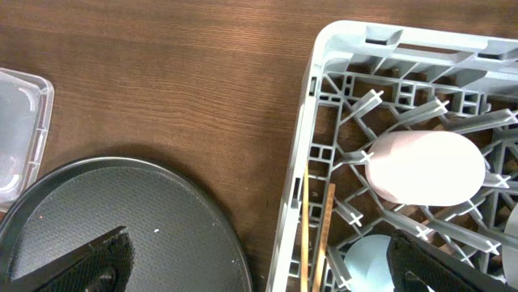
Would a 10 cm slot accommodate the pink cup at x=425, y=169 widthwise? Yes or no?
Yes.

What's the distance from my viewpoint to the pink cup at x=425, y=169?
Approximately 203 mm.

